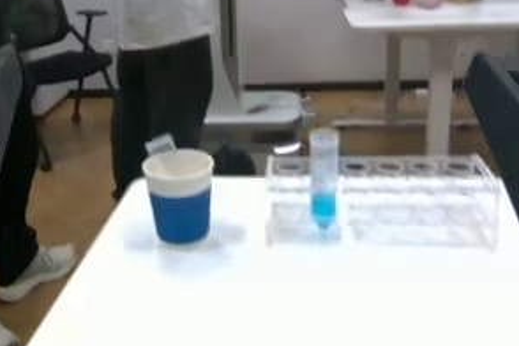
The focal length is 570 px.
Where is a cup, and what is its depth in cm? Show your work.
Position in the image: (179, 170)
Endpoints: (178, 150), (178, 242)
Apparent size = 242 - 150 = 92 px
Real size ≈ 10.0 cm
Depth = focal length × real size / apparent size = 570 × 10.0 / 92 = 62.0 cm
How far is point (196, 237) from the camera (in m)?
0.63
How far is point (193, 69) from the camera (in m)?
1.75
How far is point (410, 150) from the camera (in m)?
2.60
